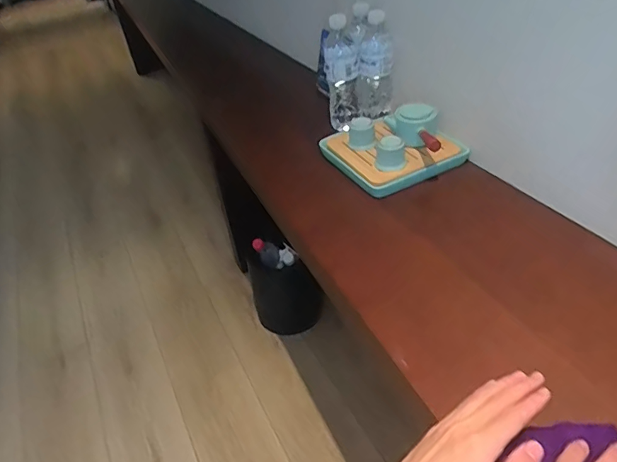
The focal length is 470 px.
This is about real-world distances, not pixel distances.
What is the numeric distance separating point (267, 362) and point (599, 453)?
1088mm

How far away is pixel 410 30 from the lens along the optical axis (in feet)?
2.946

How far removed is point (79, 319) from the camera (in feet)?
5.264

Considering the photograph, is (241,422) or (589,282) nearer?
(589,282)

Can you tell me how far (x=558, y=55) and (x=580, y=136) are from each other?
0.142 m

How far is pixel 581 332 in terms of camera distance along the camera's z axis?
0.555 meters

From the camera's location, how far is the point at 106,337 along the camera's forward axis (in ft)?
5.240

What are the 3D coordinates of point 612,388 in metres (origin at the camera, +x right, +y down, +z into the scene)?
(0.322, 0.167, 0.496)

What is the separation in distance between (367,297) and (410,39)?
552 mm

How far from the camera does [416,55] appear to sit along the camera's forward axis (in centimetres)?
90.3

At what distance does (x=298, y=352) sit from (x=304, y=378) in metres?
0.080

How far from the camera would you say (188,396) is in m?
1.374

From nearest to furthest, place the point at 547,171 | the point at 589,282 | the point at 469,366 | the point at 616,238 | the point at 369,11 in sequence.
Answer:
the point at 469,366 → the point at 589,282 → the point at 616,238 → the point at 547,171 → the point at 369,11

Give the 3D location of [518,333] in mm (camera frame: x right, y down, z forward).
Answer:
(254, 123, 568)

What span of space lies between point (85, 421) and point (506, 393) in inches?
63.70

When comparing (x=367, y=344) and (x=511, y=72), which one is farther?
(x=367, y=344)

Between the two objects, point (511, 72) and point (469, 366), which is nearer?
point (469, 366)

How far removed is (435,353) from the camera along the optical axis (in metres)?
0.551

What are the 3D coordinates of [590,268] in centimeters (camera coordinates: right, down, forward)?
(38.7, 5.2, 64.4)

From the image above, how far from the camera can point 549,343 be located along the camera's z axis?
55.4 cm

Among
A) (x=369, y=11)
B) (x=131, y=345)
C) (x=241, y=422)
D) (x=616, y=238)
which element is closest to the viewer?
(x=616, y=238)

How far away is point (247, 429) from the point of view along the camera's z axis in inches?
54.33

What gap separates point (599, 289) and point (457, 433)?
347 mm
